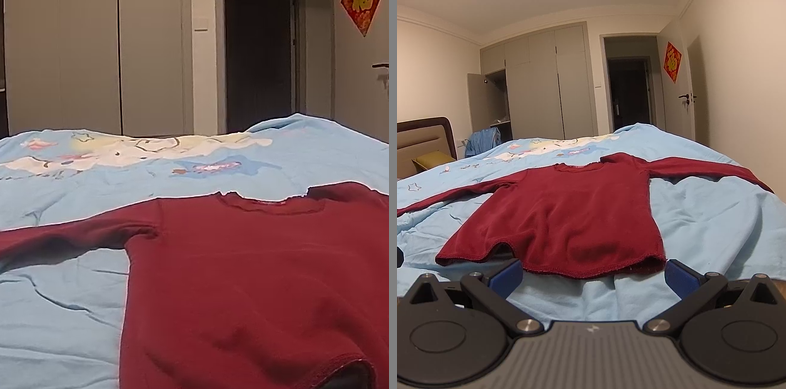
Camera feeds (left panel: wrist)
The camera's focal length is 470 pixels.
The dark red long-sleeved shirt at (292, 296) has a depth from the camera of 0.41 metres.
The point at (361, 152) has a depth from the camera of 1.20 metres.
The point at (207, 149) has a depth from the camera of 1.51 metres.
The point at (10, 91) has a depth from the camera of 3.17 metres.
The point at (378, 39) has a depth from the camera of 2.54 metres.
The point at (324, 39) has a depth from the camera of 4.33 metres.
